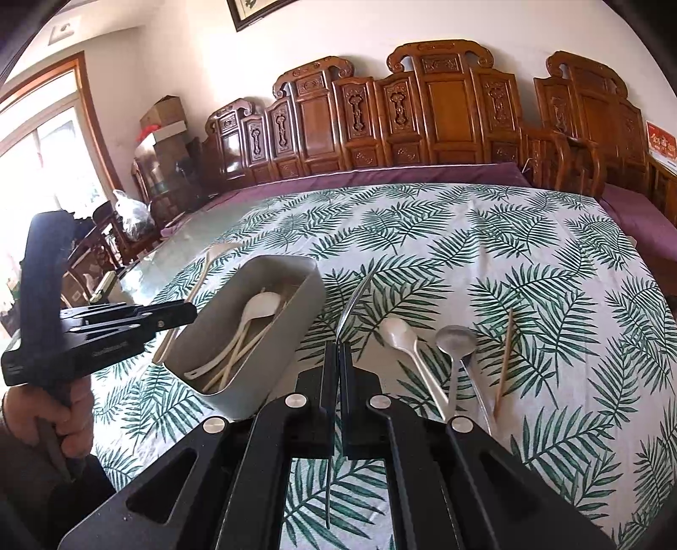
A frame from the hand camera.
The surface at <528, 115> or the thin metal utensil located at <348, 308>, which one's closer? the thin metal utensil located at <348, 308>
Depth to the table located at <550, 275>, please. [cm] ~26 centimeters
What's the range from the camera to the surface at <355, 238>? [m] ~0.45 meters
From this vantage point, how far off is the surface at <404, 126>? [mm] ~1041 millimeters
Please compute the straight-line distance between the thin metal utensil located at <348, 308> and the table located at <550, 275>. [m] ~0.28 meters
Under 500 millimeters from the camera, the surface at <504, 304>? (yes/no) yes
